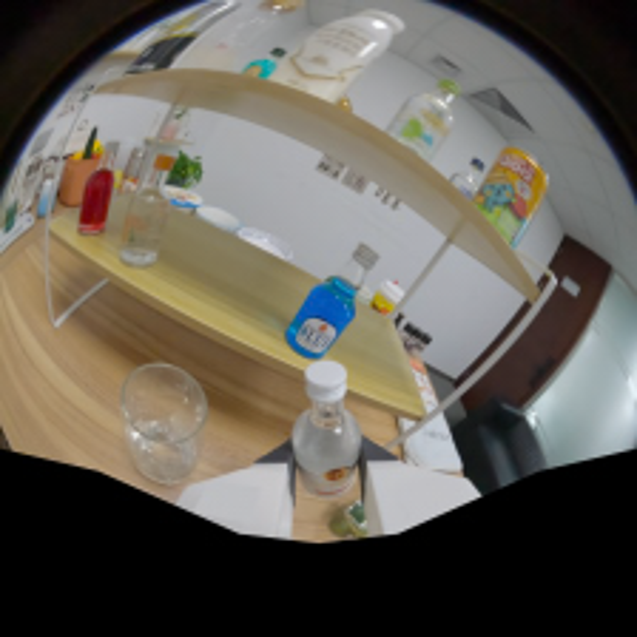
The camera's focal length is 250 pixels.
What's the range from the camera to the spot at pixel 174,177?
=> It's roughly 39.6 inches from the lens.
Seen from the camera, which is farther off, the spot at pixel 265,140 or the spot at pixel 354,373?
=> The spot at pixel 265,140 is farther.
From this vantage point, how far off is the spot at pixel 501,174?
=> About 5.0 inches from the camera.
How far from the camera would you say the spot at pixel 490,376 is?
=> I'd say 88.7 inches.
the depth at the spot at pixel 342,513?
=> I'd estimate 8.5 inches.
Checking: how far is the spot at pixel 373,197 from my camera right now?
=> I'd say 68.3 inches.
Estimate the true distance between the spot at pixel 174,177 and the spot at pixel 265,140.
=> About 34.1 inches apart.
